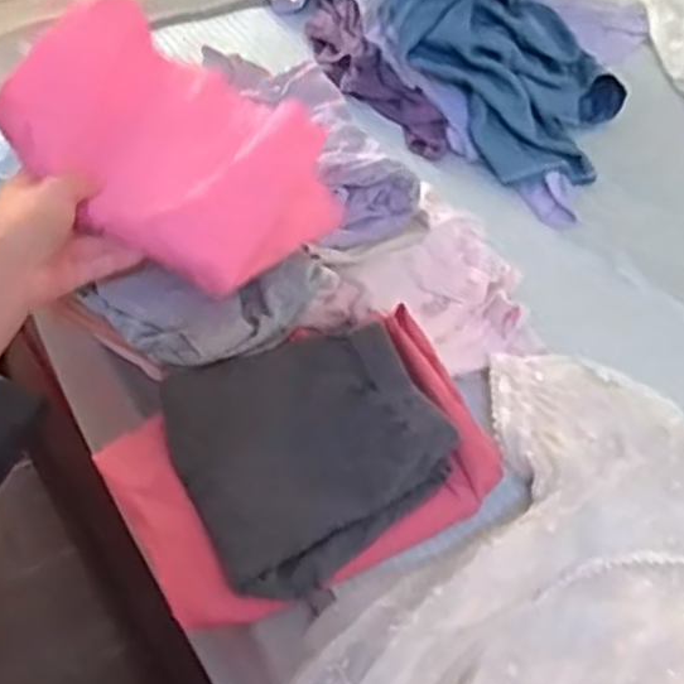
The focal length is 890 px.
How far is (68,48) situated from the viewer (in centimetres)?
56.1

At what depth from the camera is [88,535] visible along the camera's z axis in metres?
1.049

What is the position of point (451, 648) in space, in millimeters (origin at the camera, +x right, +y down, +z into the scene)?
(65, 187, 536)

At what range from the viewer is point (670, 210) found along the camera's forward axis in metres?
0.876

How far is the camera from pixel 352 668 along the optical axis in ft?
1.739

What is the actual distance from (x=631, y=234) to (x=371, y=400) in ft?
1.188

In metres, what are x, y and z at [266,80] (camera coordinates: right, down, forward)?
(-0.067, -0.220, 0.763)

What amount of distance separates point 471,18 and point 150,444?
0.506 metres

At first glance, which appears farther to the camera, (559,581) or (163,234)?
(559,581)

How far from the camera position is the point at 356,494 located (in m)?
0.577

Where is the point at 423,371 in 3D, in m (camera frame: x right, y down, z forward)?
(0.054, 0.022, 0.622)

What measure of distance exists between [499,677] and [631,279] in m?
0.388

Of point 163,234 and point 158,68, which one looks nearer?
point 163,234

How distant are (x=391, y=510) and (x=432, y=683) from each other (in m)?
0.113

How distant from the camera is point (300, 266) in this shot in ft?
2.073

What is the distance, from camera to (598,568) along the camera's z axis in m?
0.609

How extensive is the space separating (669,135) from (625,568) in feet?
1.667

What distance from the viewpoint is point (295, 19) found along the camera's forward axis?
3.079 ft

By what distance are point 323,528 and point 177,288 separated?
0.196 meters

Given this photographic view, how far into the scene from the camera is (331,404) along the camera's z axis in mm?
597
